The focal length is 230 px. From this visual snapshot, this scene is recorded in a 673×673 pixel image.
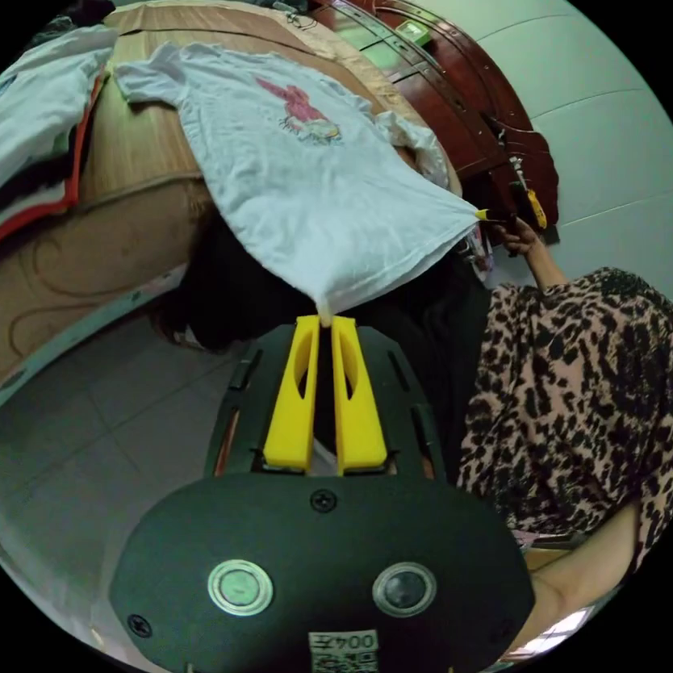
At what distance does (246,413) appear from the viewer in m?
0.072

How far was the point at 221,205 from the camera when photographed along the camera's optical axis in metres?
0.211

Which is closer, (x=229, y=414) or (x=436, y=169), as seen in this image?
(x=229, y=414)

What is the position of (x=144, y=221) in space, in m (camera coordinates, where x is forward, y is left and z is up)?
(0.169, 0.205, 0.121)

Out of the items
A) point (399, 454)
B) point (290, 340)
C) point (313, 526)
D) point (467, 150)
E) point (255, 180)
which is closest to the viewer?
point (313, 526)

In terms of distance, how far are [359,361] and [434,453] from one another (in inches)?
1.83

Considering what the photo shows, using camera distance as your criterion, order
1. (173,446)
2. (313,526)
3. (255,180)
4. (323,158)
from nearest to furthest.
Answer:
(313,526) < (255,180) < (323,158) < (173,446)

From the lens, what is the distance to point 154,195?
174mm

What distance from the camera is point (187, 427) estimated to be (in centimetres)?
61.9

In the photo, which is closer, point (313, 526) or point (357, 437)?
point (313, 526)

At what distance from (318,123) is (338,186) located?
203 millimetres

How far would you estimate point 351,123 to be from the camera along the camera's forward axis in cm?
43.0

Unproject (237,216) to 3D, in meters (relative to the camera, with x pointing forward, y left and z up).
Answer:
(0.223, 0.113, 0.137)

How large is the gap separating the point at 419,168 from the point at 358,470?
89.4 cm

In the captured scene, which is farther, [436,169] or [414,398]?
[436,169]

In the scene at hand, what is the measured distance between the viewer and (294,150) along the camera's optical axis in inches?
12.01

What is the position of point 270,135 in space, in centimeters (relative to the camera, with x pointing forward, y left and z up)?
(28.1, 10.7, 33.7)

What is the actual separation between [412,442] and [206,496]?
6.3 centimetres

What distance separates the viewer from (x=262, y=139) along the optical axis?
27.0cm

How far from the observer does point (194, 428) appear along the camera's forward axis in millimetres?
630

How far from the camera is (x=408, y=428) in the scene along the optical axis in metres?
0.072

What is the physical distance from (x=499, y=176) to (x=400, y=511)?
1.368 m

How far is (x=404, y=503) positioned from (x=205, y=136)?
40.4 cm
